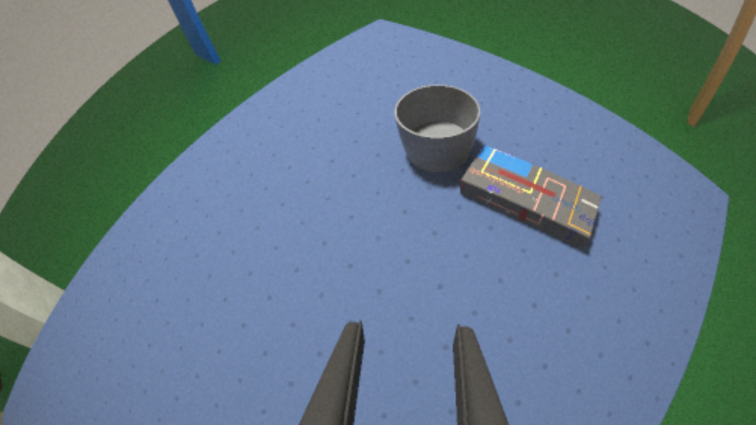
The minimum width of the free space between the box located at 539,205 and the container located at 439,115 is 0.007 m.
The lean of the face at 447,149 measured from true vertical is 5°.
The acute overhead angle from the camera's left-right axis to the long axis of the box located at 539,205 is 34°.
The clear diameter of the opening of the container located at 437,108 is 0.065 m.
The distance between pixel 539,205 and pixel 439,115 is 0.128 m.
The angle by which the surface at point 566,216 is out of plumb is 89°.
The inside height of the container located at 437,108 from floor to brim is 0.039 m.
